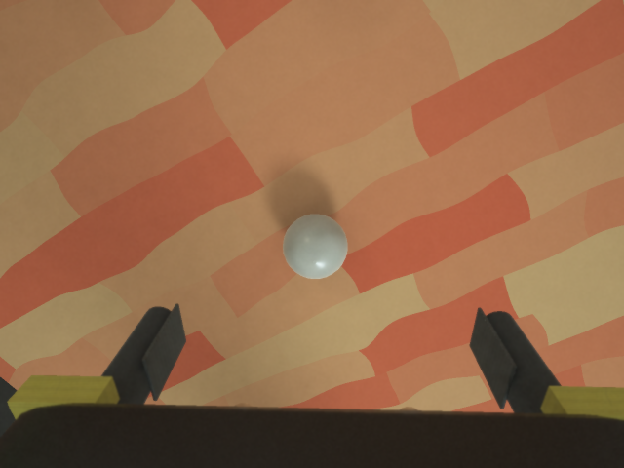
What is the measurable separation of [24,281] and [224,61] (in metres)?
0.216

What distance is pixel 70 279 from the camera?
264 millimetres

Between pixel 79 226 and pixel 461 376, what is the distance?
0.305 meters

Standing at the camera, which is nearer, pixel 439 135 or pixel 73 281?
pixel 439 135

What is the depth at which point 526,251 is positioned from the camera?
9.69 inches

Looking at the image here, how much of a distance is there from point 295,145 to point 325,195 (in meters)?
0.036

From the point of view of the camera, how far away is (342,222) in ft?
0.789

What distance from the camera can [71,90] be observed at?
8.25 inches

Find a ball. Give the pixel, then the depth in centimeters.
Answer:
[315,246], 20.6 centimeters

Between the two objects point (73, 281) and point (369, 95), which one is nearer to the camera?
point (369, 95)

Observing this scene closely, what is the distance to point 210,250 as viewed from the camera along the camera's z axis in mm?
252

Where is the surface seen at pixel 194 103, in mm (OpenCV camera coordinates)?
(-68, -75, 211)

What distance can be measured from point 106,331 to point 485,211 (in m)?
0.288

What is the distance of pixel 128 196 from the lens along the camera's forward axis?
9.30 inches

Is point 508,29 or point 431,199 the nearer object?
point 508,29

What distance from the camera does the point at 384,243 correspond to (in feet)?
0.808

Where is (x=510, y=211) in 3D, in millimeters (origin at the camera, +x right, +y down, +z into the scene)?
(127, -15, 234)

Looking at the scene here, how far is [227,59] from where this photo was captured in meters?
0.201
